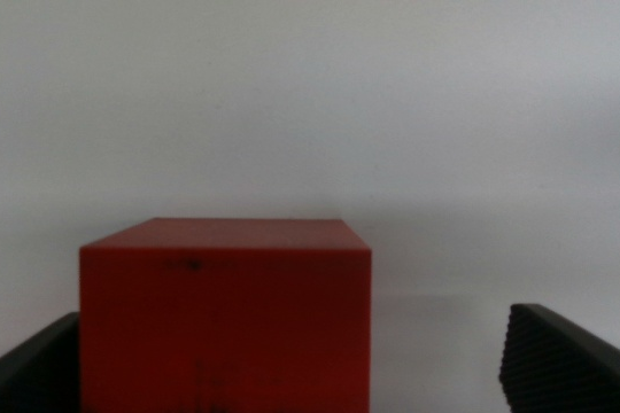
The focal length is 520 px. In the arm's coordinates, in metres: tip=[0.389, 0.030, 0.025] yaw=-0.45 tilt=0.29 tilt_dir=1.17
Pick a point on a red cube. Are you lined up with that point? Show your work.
Red cube: at (225, 316)
Where the gripper would land: (317, 344)
Error right in the image ≈ -0.018 m
Error up in the image ≈ 0.014 m
Image right, in the arm's axes = (cos(yaw), sin(yaw)) = (cos(-0.45), sin(-0.45)) = (0.900, -0.435)
Image up, in the arm's axes = (-sin(yaw), cos(yaw)) = (0.435, 0.900)
Move = error right * image right + error up * image up = -0.018 * (0.900, -0.435) + 0.014 * (0.435, 0.900) = (-0.010, 0.020) m
Target = tip + move = (0.389, 0.030) + (-0.010, 0.020) = (0.379, 0.050) m
Length of the move = sqrt((-0.010)^2 + 0.020^2) = 0.022 m
Lined up (within 0.02 m)? 0.022 >= 0.02, so no
